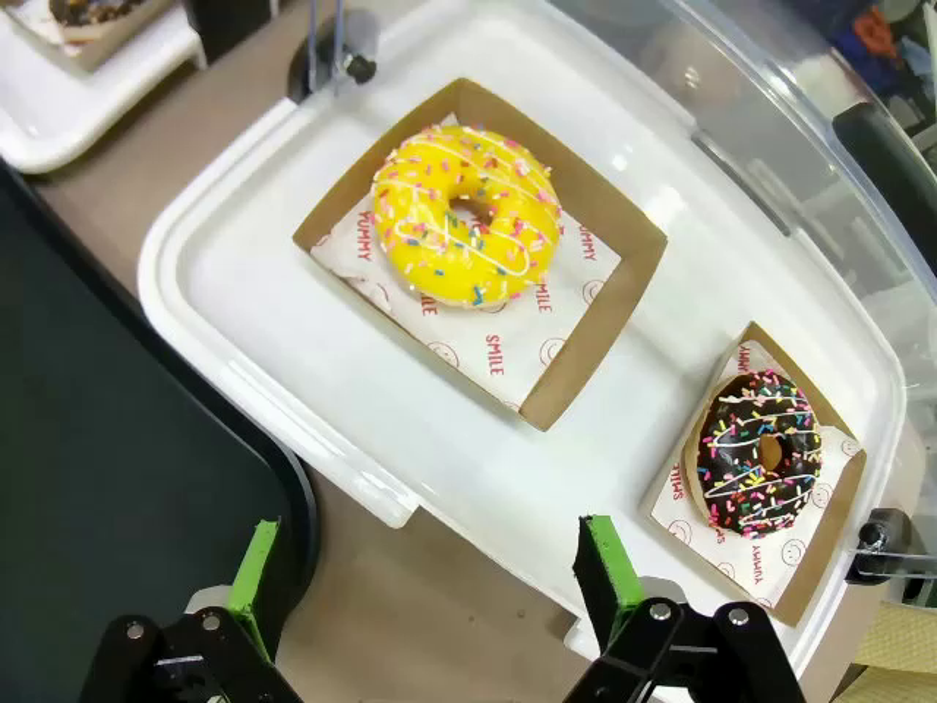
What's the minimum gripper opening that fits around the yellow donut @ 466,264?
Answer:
84 mm
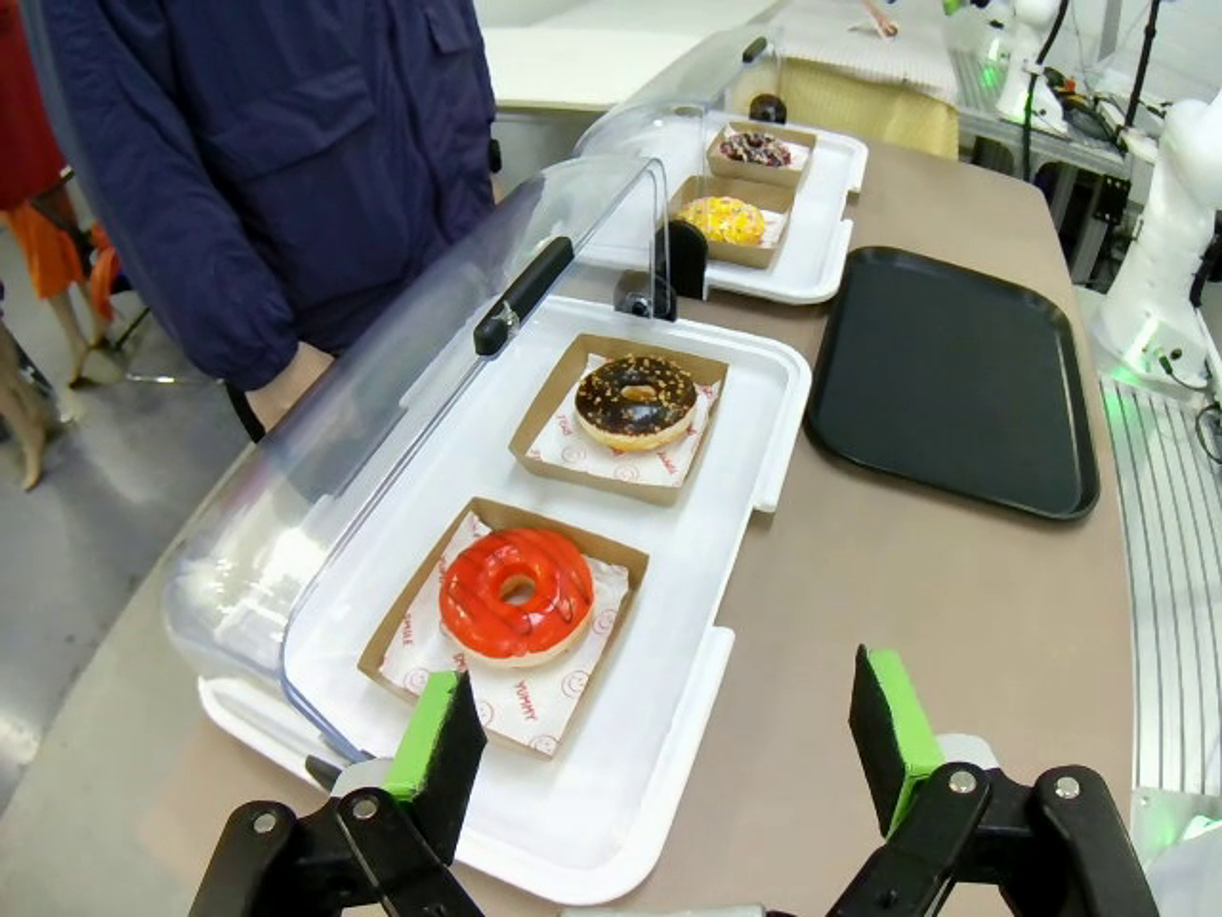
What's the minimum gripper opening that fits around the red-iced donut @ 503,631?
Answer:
93 mm
